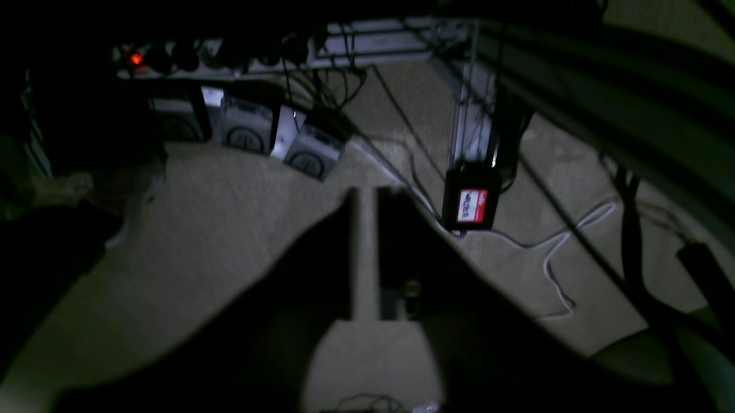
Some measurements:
The spot at <373, 45> and the floor @ <229, 229>: which is further from the camera?
The floor @ <229, 229>
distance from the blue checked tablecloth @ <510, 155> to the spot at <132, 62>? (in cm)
Blue checked tablecloth not found
